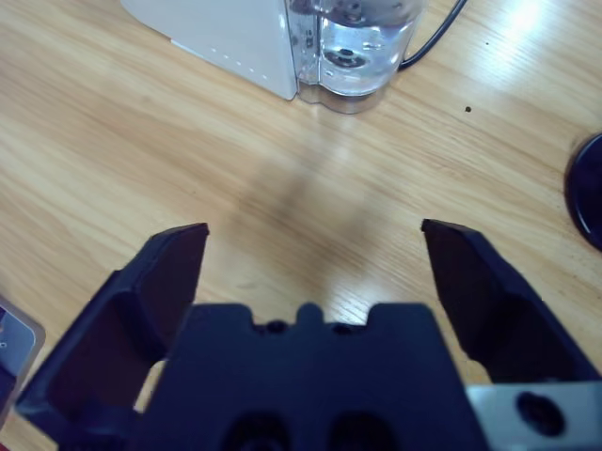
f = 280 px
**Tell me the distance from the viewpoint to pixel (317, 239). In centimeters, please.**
about 22.8 cm

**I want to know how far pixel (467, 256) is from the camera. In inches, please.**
about 3.5 in

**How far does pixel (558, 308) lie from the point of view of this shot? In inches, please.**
about 8.5 in

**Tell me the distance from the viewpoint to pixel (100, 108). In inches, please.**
about 9.6 in

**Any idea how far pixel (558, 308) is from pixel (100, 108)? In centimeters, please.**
about 41.9 cm

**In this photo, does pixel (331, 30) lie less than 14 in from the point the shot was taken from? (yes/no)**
yes

